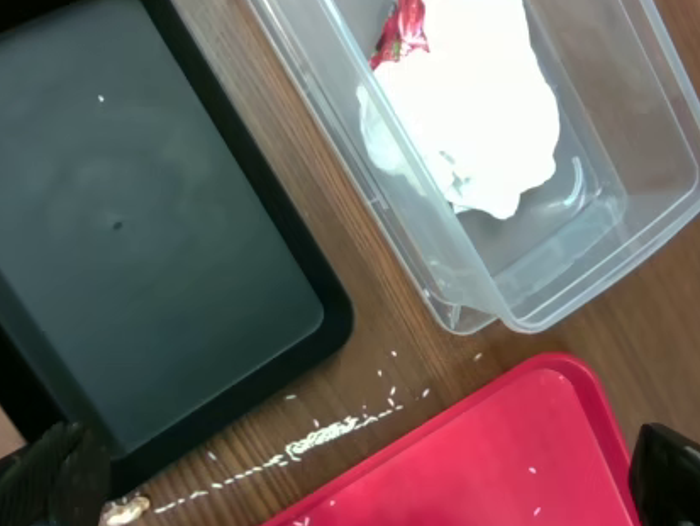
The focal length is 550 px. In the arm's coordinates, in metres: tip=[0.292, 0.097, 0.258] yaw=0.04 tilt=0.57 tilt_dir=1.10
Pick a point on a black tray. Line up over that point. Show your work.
Black tray: at (46, 162)
Spot straight below the gripper: (240, 325)
Offset right in the picture ≈ -0.114 m
Offset up in the picture ≈ 0.098 m
Picture right, in the arm's axes = (cos(yaw), sin(yaw)) = (cos(0.04), sin(0.04)) = (0.999, 0.040)
Picture up, in the arm's axes = (-sin(yaw), cos(yaw)) = (-0.040, 0.999)
Move = offset right × picture right + offset up × picture up = -0.114 × (0.999, 0.040) + 0.098 × (-0.040, 0.999) = (-0.118, 0.093) m
New position = tip + move = (0.292, 0.097) + (-0.118, 0.093) = (0.174, 0.190) m
Distance to move = √((-0.118)² + 0.093²) = 0.150 m
Lined up before moving (within 0.02 m)? 0.150 ≥ 0.02, so no
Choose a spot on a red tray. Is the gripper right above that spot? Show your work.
Red tray: at (497, 486)
Spot straight below the gripper: (240, 325)
Offset right in the picture ≈ 0.187 m
Offset up in the picture ≈ -0.122 m
Picture right, in the arm's axes = (cos(yaw), sin(yaw)) = (cos(0.04), sin(0.04)) = (0.999, 0.040)
Picture up, in the arm's axes = (-sin(yaw), cos(yaw)) = (-0.040, 0.999)
Move = offset right × picture right + offset up × picture up = 0.187 × (0.999, 0.040) + (-0.122) × (-0.040, 0.999) = (0.192, -0.114) m
New position = tip + move = (0.292, 0.097) + (0.192, -0.114) = (0.484, -0.017) m
Distance to move = √(0.192² + (-0.114)²) = 0.223 m
Lined up (within 0.02 m)? 0.223 ≥ 0.02, so no
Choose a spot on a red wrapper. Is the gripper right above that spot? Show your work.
Red wrapper: at (404, 38)
Spot straight below the gripper: (240, 325)
Offset right in the picture ≈ 0.100 m
Offset up in the picture ≈ 0.188 m
Picture right, in the arm's axes = (cos(yaw), sin(yaw)) = (cos(0.04), sin(0.04)) = (0.999, 0.040)
Picture up, in the arm's axes = (-sin(yaw), cos(yaw)) = (-0.040, 0.999)
Move = offset right × picture right + offset up × picture up = 0.100 × (0.999, 0.040) + 0.188 × (-0.040, 0.999) = (0.092, 0.192) m
New position = tip + move = (0.292, 0.097) + (0.092, 0.192) = (0.384, 0.289) m
Distance to move = √(0.092² + 0.192²) = 0.213 m
Lined up (within 0.02 m)? 0.213 ≥ 0.02, so no
